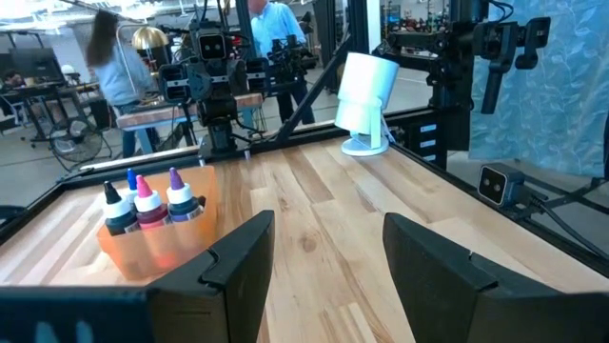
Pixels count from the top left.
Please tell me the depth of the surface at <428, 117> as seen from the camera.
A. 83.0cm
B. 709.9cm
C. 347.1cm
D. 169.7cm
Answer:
A.
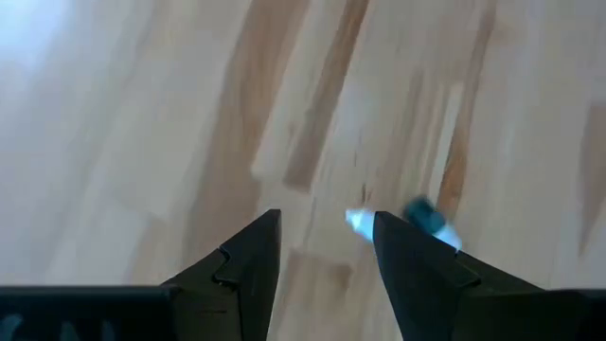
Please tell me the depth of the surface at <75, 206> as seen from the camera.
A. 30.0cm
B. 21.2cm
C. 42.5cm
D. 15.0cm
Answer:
B.
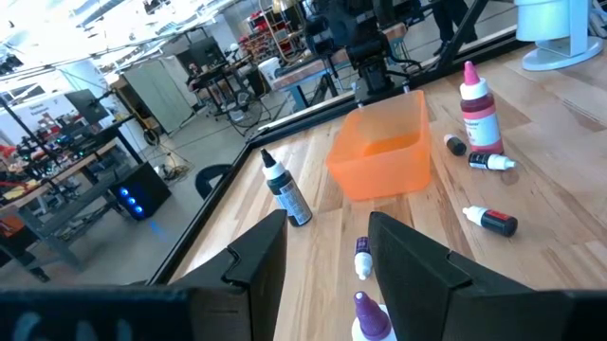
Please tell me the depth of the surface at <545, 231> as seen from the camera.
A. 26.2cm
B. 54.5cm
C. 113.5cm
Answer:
A.
